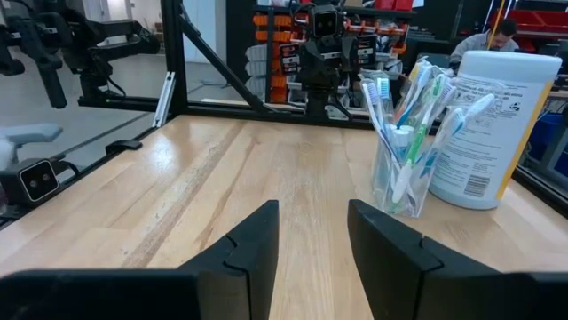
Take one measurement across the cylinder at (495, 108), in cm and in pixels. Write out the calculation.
Actual span ≈ 20.9 cm
Edges: (463, 206), (514, 54)
Apparent span = √((514 - 463)² + (206 - 54)²) = 160 px
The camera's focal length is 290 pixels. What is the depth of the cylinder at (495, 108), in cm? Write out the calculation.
Depth = focal length · actual span / apparent span = 290 · 20.9 / 160 = 37.9 cm
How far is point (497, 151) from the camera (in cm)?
37.5
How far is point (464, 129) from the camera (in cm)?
38.8
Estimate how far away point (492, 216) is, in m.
0.41
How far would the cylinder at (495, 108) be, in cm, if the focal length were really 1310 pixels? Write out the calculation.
Depth = focal length · actual span / apparent span = 1310 · 20.9 / 160 = 171.1 cm
